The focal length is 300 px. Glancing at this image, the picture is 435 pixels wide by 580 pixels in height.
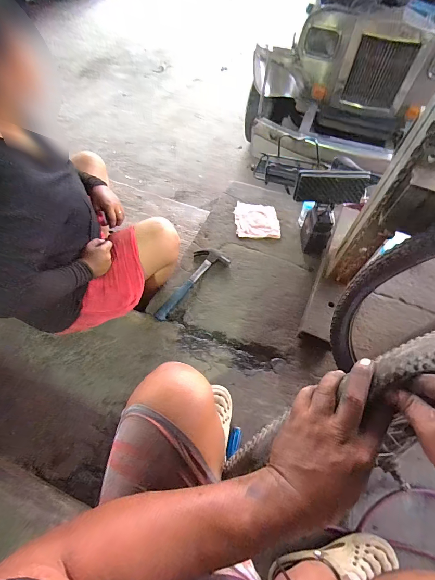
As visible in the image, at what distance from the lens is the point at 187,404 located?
1.250 ft

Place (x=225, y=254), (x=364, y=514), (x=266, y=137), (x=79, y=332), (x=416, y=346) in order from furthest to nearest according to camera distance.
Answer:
(x=266, y=137), (x=225, y=254), (x=79, y=332), (x=364, y=514), (x=416, y=346)

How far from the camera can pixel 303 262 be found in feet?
3.64

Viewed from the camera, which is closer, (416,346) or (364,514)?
(416,346)

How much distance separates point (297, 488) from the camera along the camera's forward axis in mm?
302

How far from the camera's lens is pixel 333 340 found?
77.6cm

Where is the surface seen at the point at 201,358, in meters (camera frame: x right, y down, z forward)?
(-0.052, 0.220, 0.942)

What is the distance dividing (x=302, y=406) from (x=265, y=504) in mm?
105

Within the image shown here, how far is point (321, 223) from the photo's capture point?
1.00 metres

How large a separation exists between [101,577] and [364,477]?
10.12 inches

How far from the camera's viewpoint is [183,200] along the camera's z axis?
245.7cm

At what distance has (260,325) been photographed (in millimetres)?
1008

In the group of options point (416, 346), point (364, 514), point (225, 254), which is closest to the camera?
point (416, 346)

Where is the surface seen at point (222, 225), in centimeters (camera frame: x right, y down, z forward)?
(2.2, -25.9, 118.8)

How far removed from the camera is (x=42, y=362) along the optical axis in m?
0.94

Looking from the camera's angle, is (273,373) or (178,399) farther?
(273,373)

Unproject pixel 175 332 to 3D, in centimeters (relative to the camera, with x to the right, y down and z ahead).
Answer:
(-14.0, 14.0, 97.1)

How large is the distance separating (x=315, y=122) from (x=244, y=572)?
2522 mm

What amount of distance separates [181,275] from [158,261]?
0.17m

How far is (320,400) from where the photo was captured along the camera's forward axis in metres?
0.33

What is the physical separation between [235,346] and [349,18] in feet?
6.74

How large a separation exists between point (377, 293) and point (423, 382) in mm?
836

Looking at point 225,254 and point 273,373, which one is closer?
point 273,373
